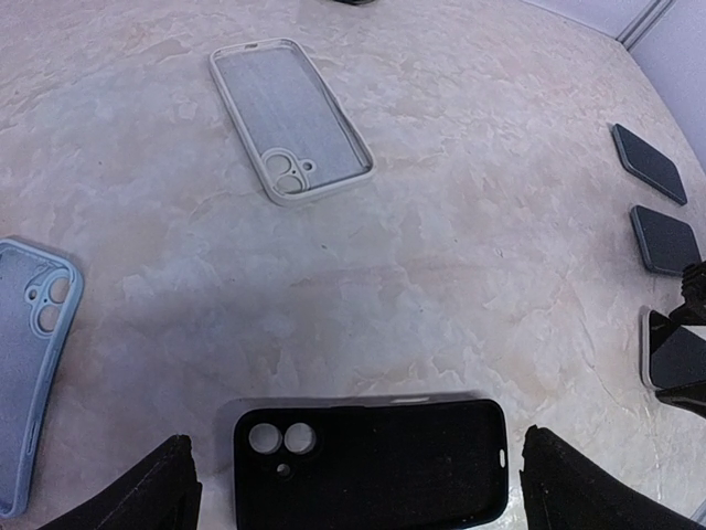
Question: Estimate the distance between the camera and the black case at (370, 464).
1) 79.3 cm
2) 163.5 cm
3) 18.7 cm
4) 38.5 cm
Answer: 3)

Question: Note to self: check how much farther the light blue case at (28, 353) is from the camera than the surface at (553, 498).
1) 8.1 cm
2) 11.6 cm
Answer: 1)

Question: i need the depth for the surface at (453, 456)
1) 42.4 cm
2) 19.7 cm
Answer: 2)

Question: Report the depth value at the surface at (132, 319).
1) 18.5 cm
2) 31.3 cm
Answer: 1)

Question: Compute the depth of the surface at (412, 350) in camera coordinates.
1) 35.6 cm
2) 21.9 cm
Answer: 2)

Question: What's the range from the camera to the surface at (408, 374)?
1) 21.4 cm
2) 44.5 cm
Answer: 1)

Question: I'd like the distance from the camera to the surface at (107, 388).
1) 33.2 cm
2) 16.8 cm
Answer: 2)

